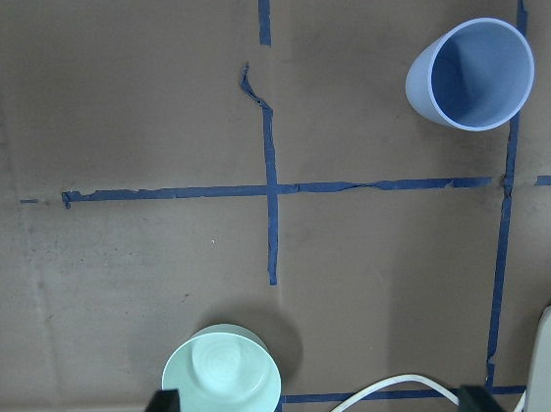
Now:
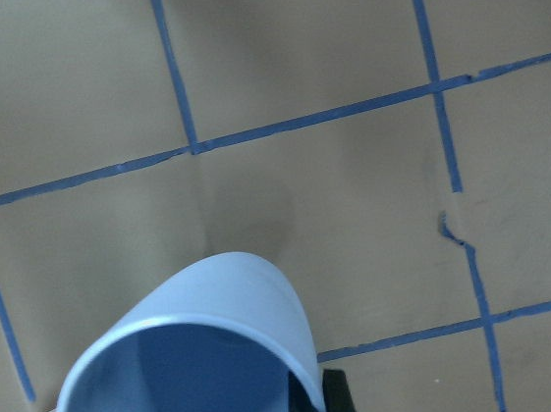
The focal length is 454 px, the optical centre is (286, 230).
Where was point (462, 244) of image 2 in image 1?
[260, 103]
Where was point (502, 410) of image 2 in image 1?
[272, 282]
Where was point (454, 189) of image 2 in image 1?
[261, 41]
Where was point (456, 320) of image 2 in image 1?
[242, 182]
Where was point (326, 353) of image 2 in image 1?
[105, 192]
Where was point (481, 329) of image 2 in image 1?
[265, 197]
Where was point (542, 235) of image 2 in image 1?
[342, 112]
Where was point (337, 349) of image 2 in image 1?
[116, 190]
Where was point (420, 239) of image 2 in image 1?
[218, 89]
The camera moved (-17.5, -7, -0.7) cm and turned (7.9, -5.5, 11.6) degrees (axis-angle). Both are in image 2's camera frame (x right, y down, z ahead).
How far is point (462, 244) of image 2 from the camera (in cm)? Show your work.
In image 1: (260, 103)
Lens distortion: small
Without the rotation = (260, 103) rotated by (-7.9, 5.5, -11.6) degrees = (285, 171)
Parallax in x = 285 - 462 = -177 px
Pixels from centre = 285 - 286 = -1 px
Depth = (focal length * move right - pixels from centre * move ahead) / parallax = (454 * (-17.5) - (-1) * (-0.7)) / (-177) = (-7945 - 0.7) / (-177) = -7945.7 / (-177) = 44.9 cm
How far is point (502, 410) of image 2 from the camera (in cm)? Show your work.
In image 1: (272, 282)
Lens distortion: small
Without the rotation = (272, 282) rotated by (-7.9, 5.5, -11.6) degrees = (333, 344)
Parallax in x = 333 - 502 = -169 px
Pixels from centre = 333 - 286 = 47 px
Depth = (focal length * move right - pixels from centre * move ahead) / parallax = (454 * (-17.5) - 47 * (-0.7)) / (-169) = (-7945 - (-32.9)) / (-169) = -7912.1 / (-169) = 46.8 cm
